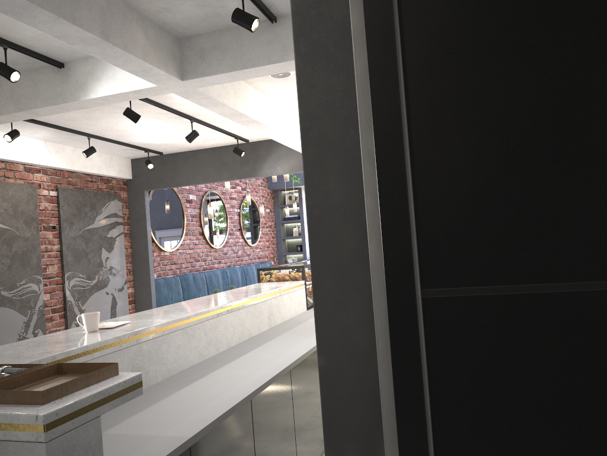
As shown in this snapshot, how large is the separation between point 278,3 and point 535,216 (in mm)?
2758

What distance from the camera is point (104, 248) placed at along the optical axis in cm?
734

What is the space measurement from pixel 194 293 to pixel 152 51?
644cm

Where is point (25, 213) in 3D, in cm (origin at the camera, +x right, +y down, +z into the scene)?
(-322, -23, 607)

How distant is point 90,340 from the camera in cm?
239

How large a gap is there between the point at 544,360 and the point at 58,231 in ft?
21.9

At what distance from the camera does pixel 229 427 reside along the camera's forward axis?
238 centimetres

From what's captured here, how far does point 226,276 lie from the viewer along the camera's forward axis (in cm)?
1058

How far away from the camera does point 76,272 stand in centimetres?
679

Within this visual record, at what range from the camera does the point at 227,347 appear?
3.54 meters

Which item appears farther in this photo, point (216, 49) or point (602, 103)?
point (216, 49)

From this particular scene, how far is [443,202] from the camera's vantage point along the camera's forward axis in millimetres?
972

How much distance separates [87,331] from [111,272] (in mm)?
5056

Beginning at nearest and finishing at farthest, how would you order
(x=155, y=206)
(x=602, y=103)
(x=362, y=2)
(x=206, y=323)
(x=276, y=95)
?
1. (x=602, y=103)
2. (x=362, y=2)
3. (x=206, y=323)
4. (x=276, y=95)
5. (x=155, y=206)

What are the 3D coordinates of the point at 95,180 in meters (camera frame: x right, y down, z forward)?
(-2.90, -0.74, 7.34)

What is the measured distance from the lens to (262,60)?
3462 mm

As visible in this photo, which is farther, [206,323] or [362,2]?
[206,323]

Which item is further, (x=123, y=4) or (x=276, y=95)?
(x=276, y=95)

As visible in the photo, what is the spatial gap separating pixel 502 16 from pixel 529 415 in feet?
2.33

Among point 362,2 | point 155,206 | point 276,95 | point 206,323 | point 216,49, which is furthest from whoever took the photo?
point 155,206

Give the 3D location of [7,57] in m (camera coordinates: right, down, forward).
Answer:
(-2.12, -1.25, 3.76)

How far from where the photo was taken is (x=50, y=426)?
129cm

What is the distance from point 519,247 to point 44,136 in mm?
6333
